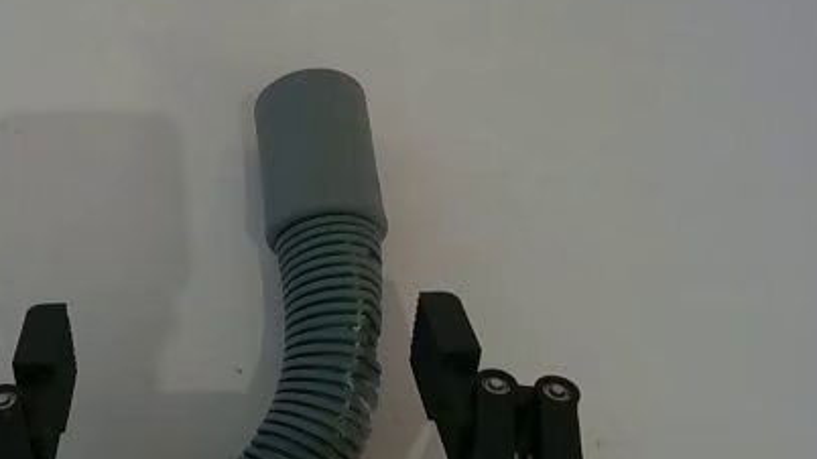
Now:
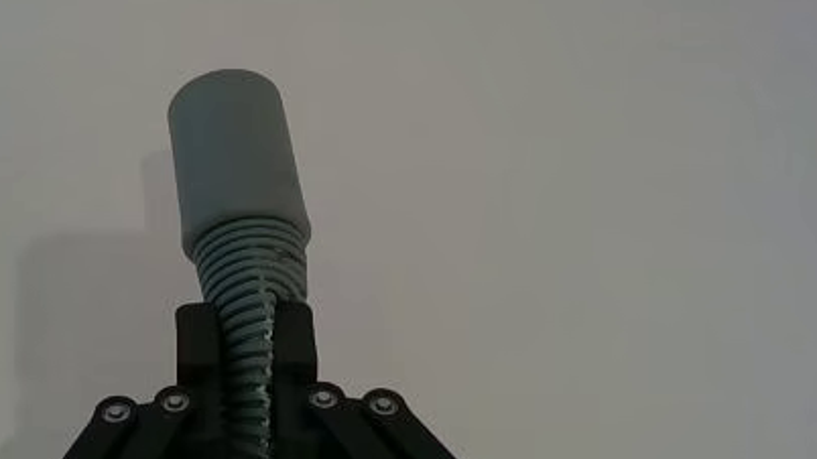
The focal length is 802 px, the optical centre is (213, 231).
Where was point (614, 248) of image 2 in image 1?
[659, 83]
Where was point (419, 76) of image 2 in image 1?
out of view
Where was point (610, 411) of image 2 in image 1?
[669, 277]
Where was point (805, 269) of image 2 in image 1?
out of view
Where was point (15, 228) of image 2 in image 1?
out of view
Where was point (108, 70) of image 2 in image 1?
out of view
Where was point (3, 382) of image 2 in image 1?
out of view
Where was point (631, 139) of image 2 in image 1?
out of view
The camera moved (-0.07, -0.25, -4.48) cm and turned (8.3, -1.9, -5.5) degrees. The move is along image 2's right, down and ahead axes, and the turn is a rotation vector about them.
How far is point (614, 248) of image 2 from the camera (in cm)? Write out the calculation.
In image 1: (659, 83)
Lens distortion: small
Without the rotation = (659, 83) rotated by (-8.3, 1.9, 5.5) degrees = (695, 244)
Disparity in x = 695 − 614 = 81 px
Pixels from centre = 695 − 213 = 482 px
Depth = (focal length × move right − pixels from centre × move ahead) ÷ disparity = (802 × (-0.07) − 482 × (-4.48)) ÷ 81 = (-56.14 − (-2159.36)) ÷ 81 = 2103.22 ÷ 81 = 26.0 cm
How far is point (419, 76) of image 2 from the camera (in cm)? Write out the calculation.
In image 1: out of view, so can't triangulate
Depth ≈ 29.3 cm
